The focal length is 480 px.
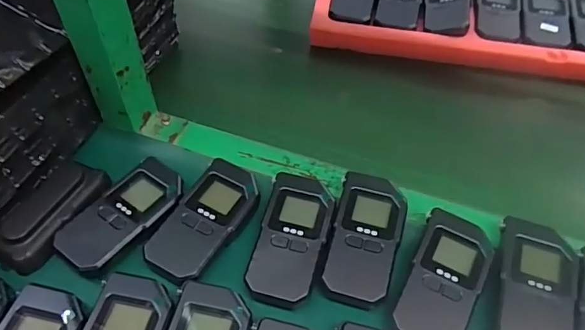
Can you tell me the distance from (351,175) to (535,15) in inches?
13.95

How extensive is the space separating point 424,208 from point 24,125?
0.350 metres

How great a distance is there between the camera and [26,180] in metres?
0.424

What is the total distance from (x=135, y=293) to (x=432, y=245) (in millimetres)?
237

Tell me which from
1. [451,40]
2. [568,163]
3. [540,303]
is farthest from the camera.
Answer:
[451,40]

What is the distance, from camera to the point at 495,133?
53.6 centimetres

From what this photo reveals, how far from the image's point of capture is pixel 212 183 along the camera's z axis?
43.1cm

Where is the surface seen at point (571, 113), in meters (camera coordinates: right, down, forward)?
(0.317, -0.059, 0.544)

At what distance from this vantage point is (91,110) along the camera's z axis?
0.477 m

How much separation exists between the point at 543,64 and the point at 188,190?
1.399ft

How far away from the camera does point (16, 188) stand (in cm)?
41.6

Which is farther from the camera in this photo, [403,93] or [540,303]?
[403,93]

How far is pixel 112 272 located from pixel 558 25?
0.567 metres

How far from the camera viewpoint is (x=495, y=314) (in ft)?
1.179

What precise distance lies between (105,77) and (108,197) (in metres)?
0.109

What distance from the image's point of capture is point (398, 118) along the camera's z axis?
21.61 inches

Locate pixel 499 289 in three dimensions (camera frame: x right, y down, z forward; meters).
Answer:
(0.161, 0.097, 0.370)

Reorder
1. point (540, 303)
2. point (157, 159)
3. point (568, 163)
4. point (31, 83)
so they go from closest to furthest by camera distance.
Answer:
point (540, 303) < point (31, 83) < point (157, 159) < point (568, 163)

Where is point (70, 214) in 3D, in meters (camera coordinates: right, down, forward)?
(-0.190, 0.042, 0.411)

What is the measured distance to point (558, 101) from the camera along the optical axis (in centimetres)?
55.1

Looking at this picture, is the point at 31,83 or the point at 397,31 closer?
the point at 31,83

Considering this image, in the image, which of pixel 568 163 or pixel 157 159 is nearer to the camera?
pixel 157 159

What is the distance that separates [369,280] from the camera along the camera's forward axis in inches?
14.79
